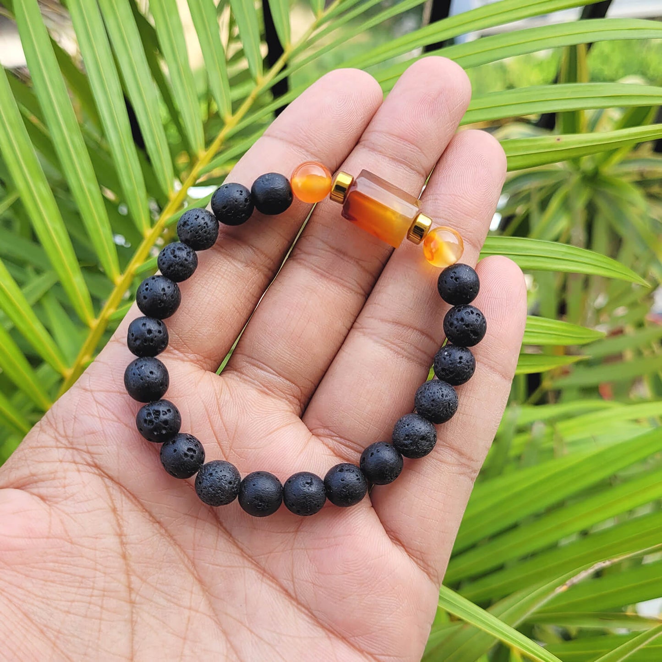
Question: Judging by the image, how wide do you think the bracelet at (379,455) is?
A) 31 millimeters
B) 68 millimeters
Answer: B

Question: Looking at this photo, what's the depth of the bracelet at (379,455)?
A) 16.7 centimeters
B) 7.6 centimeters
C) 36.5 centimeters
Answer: A

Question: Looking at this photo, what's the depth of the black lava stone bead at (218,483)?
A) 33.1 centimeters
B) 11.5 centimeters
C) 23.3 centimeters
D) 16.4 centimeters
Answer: D

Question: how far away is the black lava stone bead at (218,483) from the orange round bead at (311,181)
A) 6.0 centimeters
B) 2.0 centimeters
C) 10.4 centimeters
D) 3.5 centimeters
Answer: A

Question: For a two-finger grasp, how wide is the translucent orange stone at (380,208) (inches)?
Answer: 0.4 inches

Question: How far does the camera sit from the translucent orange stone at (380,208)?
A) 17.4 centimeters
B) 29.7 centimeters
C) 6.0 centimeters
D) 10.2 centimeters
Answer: A

